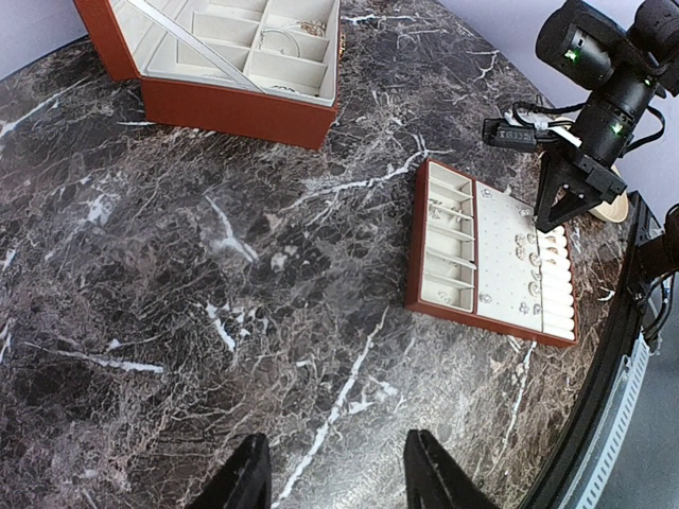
Where do I need to move, side to side and up and down, to be pointing at the jewelry located at (x=267, y=31) in cm? A rough figure will do. Leave out the unit. Count right and up as positive.
[-7, 17]
quick check: the box located at (x=484, y=270) left or right of the tool tip
right
The box located at (x=484, y=270): how far in front of the fingers, along the direction the hand points in cm? A rough figure will do. Leave out the unit.
23
